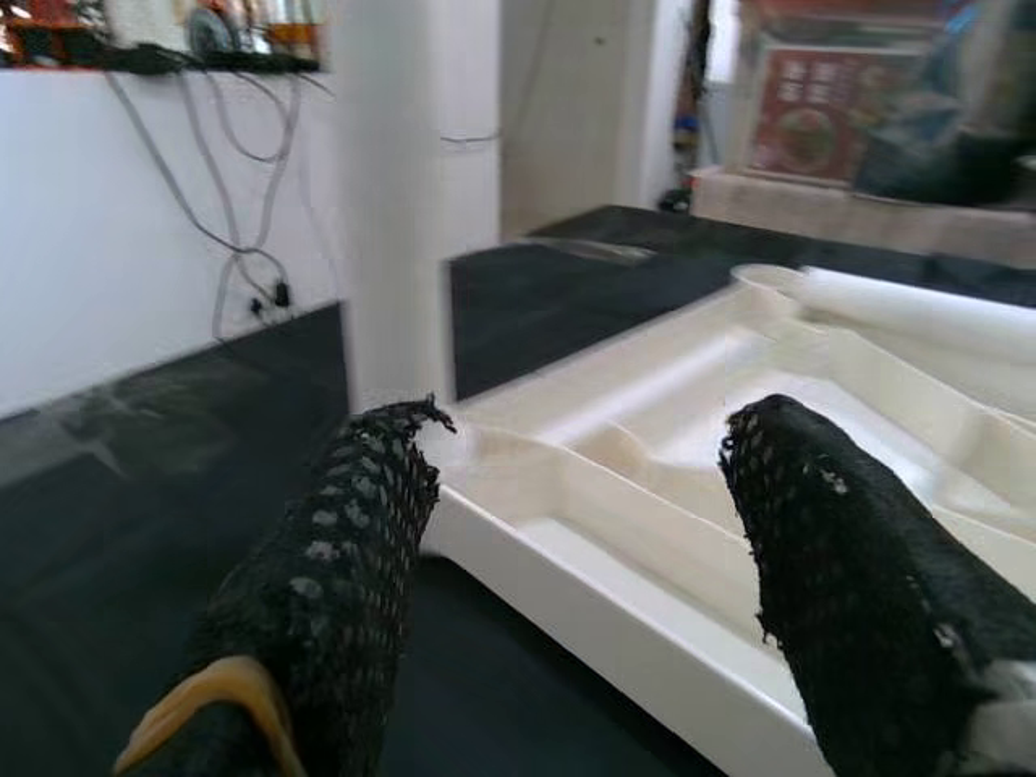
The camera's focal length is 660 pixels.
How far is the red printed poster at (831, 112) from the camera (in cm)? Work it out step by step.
Actual size ≈ 16.7 cm
Opposite edges: (759, 102), (881, 119)
Size in pixels = √((881 − 759)² + (119 − 102)²) = 123 px
Distance from the camera = focal length × actual size ÷ size in pixels = 660 × 16.7 ÷ 123 = 89.6 cm
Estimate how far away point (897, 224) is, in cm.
89.7
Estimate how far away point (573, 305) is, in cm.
45.7
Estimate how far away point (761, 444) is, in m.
0.089
